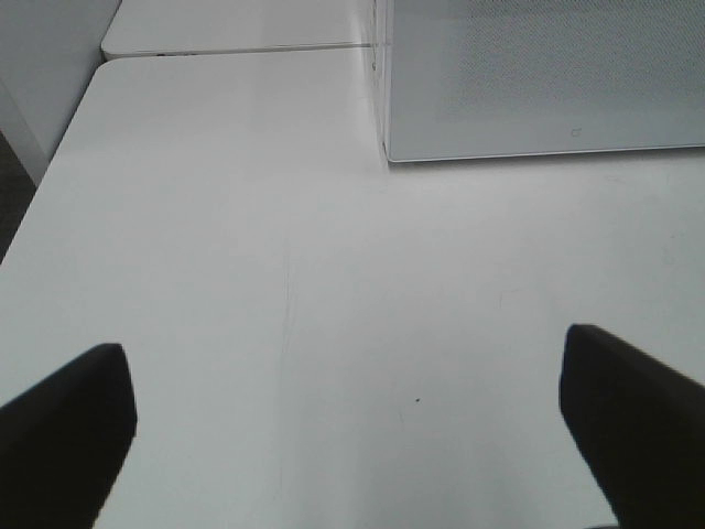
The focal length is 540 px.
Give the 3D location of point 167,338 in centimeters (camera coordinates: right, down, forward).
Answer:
(-13.9, 7.5, 41.5)

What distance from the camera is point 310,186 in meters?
0.521

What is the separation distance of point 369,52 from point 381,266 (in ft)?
1.110

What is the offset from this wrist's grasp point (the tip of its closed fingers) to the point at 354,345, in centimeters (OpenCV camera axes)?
(0.3, 4.7, 28.4)

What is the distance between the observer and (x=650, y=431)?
9.1cm

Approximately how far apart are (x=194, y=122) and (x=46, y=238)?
0.194m

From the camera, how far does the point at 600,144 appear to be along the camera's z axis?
1.673 ft

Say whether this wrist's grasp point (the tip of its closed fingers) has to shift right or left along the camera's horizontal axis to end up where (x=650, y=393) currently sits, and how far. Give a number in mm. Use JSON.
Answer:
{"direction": "right", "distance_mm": 50}

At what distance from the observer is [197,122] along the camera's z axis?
0.596 meters

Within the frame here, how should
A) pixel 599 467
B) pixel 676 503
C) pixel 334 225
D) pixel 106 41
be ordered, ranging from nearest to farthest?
pixel 676 503, pixel 599 467, pixel 334 225, pixel 106 41

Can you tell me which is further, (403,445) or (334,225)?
(334,225)

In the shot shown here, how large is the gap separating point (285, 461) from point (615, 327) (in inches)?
10.04

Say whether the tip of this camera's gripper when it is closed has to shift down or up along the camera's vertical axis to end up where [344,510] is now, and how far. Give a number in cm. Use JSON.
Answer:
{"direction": "down", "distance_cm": 13.1}

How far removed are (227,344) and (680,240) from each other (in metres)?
0.378

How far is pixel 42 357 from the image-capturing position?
409 mm

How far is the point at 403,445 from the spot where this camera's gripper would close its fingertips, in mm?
257

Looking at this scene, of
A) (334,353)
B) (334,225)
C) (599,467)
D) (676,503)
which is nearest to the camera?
(676,503)

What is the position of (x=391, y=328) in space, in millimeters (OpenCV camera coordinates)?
(31, 67, 413)

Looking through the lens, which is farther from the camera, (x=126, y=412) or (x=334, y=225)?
(x=334, y=225)

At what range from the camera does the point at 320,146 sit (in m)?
0.562

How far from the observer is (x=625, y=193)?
0.496 m

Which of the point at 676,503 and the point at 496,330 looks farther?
the point at 496,330

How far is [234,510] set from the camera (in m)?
0.333

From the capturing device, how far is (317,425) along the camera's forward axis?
0.366m

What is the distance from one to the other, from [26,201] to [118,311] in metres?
0.228

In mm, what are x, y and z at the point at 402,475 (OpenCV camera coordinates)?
(33, 147, 342)

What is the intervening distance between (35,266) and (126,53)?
0.346m
